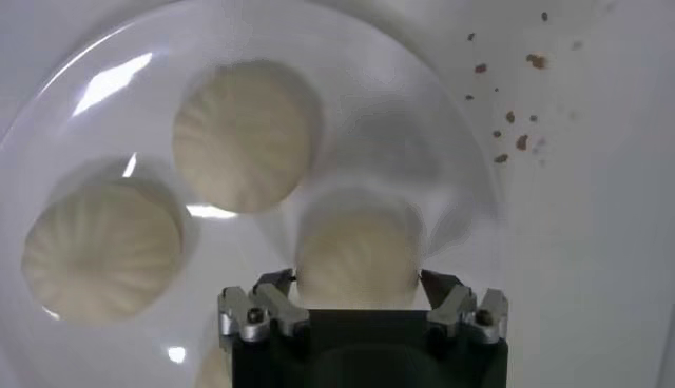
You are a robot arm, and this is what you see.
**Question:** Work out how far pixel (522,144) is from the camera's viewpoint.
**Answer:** 9.7 in

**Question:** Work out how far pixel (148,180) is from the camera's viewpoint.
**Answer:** 8.6 in

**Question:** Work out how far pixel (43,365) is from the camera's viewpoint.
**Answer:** 8.5 in

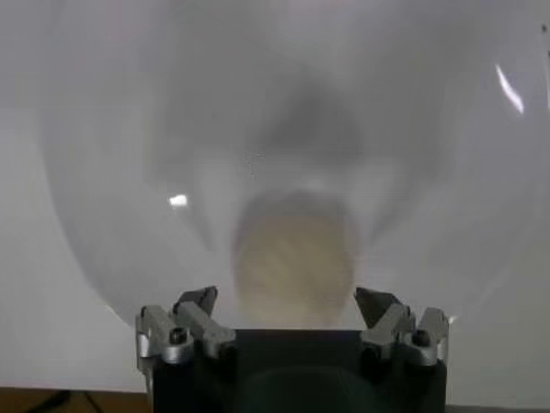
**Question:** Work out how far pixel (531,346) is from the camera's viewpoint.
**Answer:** 11.7 in

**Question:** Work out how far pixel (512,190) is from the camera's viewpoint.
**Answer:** 10.0 in

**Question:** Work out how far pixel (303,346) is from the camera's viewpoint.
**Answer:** 6.1 in

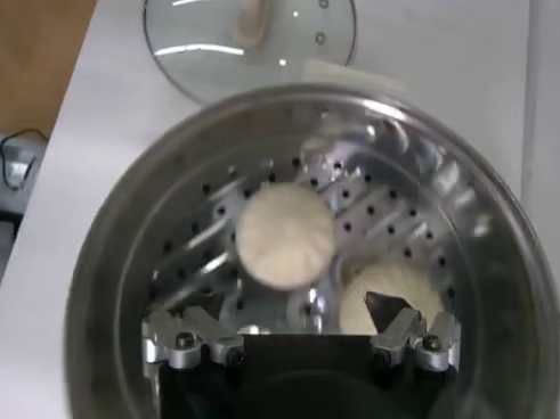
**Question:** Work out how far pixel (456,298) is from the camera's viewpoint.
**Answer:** 11.2 in

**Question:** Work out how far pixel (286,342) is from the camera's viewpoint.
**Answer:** 6.2 in

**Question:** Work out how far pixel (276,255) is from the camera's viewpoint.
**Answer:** 10.3 in

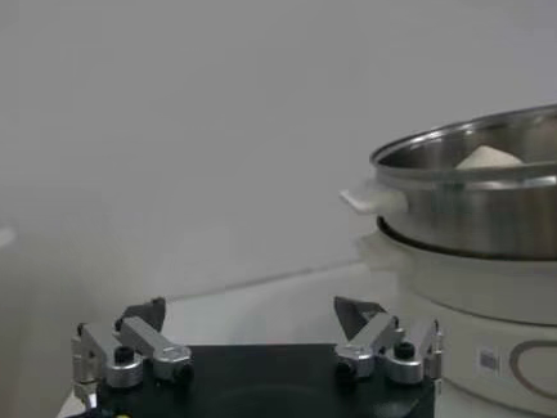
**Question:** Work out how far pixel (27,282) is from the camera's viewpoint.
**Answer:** 29.1 in

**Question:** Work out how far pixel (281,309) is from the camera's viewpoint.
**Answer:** 25.9 in

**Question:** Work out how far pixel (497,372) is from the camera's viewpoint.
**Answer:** 14.7 in

